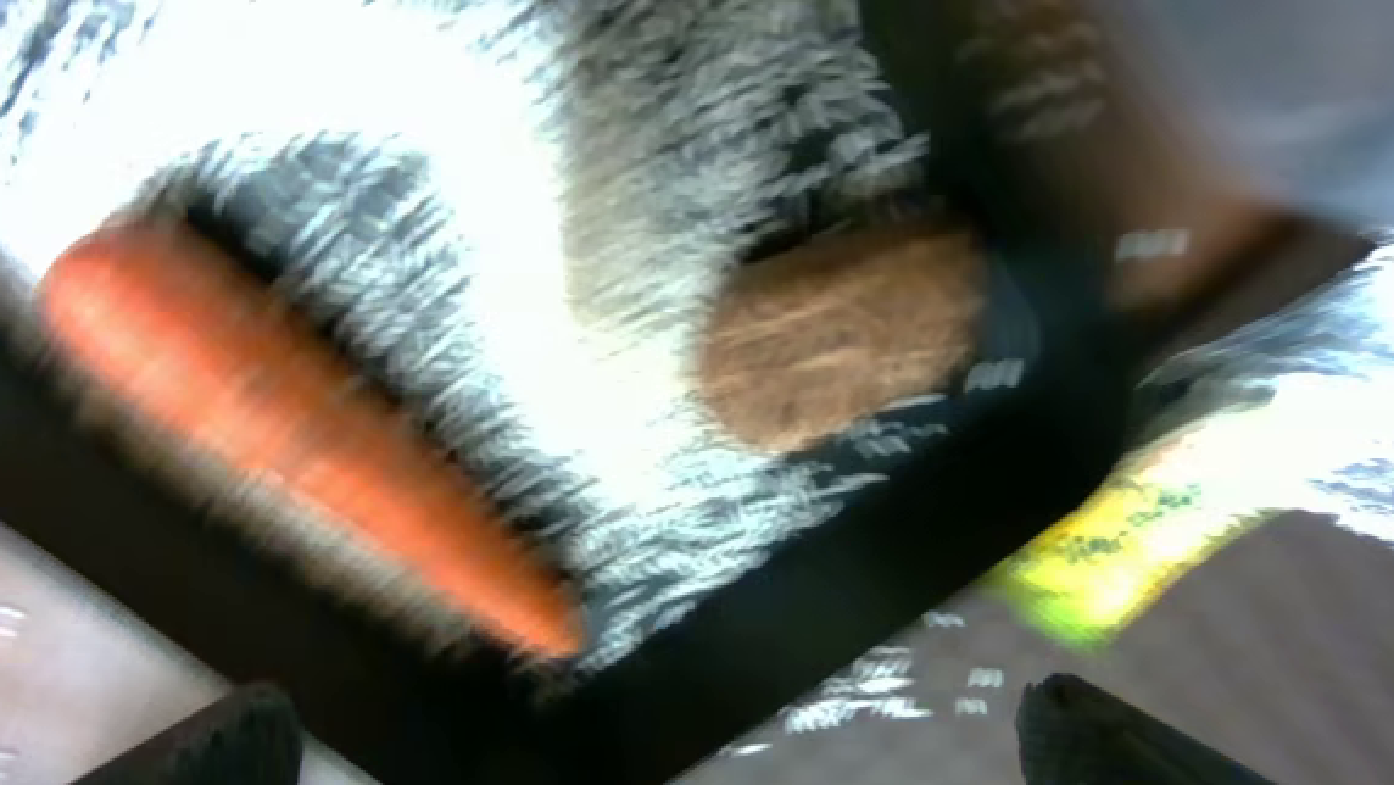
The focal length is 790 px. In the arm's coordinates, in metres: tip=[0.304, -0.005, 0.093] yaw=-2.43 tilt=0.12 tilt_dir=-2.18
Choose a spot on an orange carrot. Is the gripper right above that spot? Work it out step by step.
Orange carrot: pixel (164, 327)
Where the gripper would land: (610, 406)
Error right in the image ≈ -0.084 m
Error up in the image ≈ 0.027 m
Image right, in the arm's axes = (cos(yaw), sin(yaw)) = (cos(-2.43), sin(-2.43)) = (-0.757, -0.653)
Image up, in the arm's axes = (-sin(yaw), cos(yaw)) = (0.653, -0.757)
Move = error right × image right + error up × image up = -0.084 × (-0.757, -0.653) + 0.027 × (0.653, -0.757) = (0.081, 0.034) m
Target = tip + move = (0.304, -0.005) + (0.081, 0.034) = (0.385, 0.029) m
Distance to move = √(0.081² + 0.034²) = 0.088 m
Lined up (within 0.02 m)? 0.088 ≥ 0.02, so no
